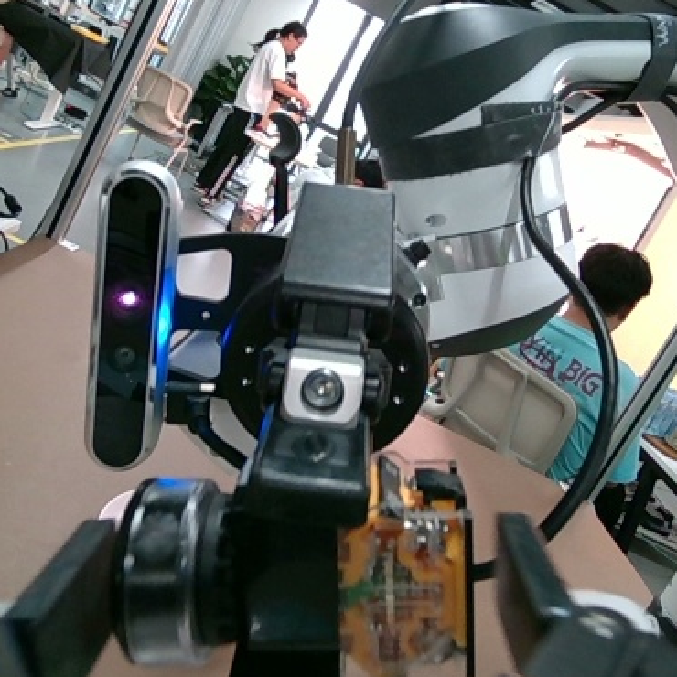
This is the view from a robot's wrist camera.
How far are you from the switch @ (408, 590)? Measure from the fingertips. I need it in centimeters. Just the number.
2.6

